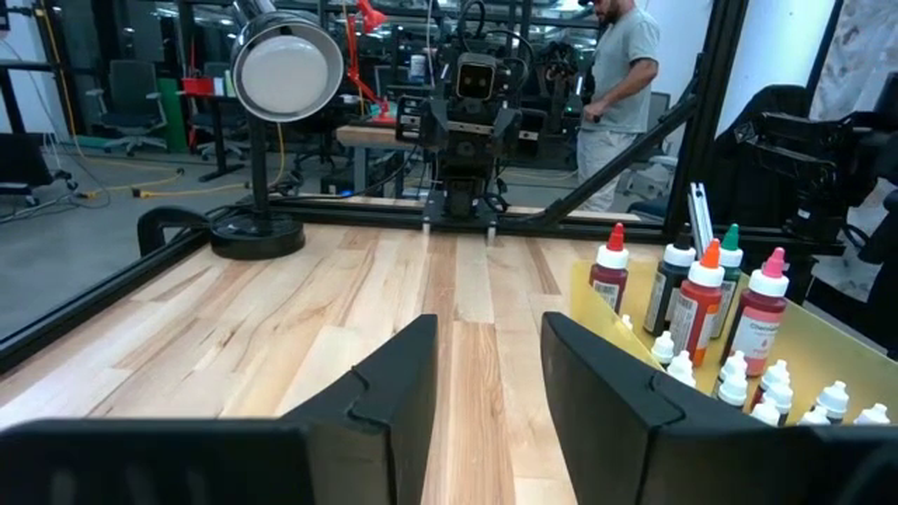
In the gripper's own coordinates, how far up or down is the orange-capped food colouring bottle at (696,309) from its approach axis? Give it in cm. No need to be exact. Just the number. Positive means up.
-13

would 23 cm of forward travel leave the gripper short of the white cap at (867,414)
nope

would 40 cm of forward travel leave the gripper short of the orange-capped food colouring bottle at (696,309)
nope

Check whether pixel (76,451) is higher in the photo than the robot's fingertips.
nope

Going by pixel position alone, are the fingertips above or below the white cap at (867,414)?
above

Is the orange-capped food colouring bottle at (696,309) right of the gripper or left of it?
right

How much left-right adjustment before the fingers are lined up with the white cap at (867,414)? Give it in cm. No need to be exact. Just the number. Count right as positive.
+28

